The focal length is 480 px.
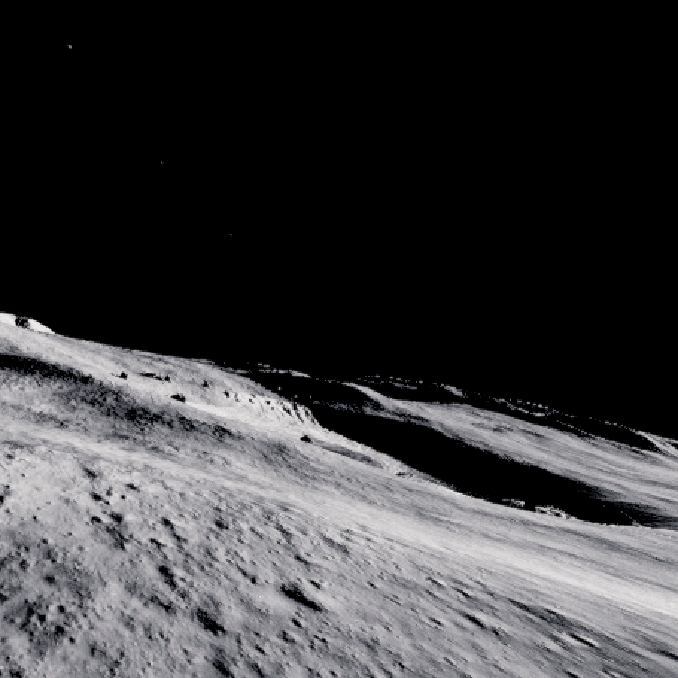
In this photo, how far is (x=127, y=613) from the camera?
9756 mm

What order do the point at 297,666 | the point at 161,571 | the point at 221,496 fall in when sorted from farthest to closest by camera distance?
the point at 221,496, the point at 161,571, the point at 297,666

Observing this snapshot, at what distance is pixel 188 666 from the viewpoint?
8.67 metres

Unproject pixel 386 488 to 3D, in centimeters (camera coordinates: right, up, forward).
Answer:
(527, -1784, 5582)

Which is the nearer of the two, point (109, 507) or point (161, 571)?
point (161, 571)

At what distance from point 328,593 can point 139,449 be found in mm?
35887

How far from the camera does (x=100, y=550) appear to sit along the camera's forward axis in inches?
478

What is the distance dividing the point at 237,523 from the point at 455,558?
11.2m

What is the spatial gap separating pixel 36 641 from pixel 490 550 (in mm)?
28804

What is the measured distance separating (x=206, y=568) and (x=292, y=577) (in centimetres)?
266

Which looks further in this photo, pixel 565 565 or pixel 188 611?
pixel 565 565

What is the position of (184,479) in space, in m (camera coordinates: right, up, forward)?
(-8.53, -7.82, 24.96)

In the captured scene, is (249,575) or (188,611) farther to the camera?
(249,575)

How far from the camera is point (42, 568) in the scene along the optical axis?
34.5 ft

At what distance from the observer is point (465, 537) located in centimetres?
3565

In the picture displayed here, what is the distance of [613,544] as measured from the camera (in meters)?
51.1

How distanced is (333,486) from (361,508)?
11.2 meters

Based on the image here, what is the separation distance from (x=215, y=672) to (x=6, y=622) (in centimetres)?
417

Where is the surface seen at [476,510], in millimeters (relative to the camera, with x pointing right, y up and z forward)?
(14827, -19384, 53796)

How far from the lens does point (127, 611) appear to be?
9809 millimetres

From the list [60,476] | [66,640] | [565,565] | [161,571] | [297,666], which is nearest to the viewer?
[66,640]

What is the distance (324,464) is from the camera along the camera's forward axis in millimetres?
62616

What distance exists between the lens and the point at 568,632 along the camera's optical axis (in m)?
15.5
